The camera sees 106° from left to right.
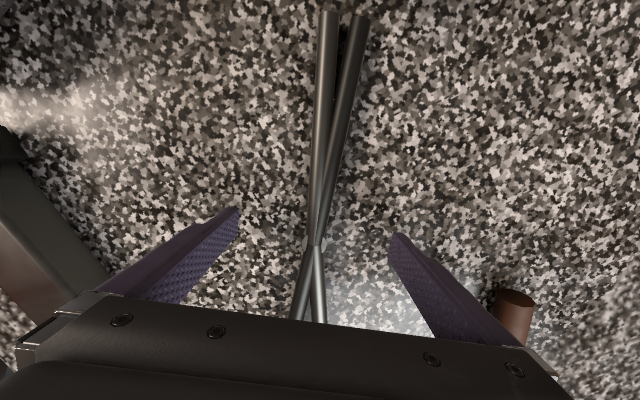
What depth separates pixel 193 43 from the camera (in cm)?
19.4

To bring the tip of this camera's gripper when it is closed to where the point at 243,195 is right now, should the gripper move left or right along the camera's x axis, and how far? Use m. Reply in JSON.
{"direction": "left", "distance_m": 0.066}

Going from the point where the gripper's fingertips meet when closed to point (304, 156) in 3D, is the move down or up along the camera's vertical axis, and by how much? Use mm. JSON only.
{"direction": "up", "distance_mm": 66}

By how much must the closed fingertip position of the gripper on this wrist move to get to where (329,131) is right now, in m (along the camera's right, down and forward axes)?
(0.011, -0.083, -0.010)

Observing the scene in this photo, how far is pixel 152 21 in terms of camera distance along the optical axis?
190 millimetres

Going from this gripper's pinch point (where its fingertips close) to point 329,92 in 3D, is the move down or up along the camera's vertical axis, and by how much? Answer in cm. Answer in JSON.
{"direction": "up", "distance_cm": 11.1}

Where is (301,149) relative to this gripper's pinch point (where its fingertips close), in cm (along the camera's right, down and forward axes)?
(-1.2, -7.2, 0.7)

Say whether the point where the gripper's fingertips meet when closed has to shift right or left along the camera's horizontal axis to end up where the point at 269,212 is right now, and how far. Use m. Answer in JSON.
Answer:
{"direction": "left", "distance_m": 0.043}

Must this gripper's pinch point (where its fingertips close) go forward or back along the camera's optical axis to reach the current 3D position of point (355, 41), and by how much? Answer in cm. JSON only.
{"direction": "back", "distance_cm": 2.7}

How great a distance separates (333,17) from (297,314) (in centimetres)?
25.0

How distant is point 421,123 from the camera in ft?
0.69

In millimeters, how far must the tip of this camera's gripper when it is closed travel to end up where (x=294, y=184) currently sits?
48

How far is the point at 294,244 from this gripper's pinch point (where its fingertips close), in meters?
0.04

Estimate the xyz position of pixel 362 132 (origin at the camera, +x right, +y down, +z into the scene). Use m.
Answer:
(0.037, -0.058, 0.211)

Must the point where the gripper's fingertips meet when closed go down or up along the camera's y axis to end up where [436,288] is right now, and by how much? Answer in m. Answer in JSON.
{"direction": "down", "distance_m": 0.019}

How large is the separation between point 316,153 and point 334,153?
0.048ft

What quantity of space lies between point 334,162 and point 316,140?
23mm

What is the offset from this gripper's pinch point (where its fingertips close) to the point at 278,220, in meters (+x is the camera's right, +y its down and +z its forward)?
(-0.035, -0.009, 0.023)

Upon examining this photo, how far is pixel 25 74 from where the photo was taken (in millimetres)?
198

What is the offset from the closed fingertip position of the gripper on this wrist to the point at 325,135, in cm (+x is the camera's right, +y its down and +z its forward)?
(0.8, -7.9, -1.1)
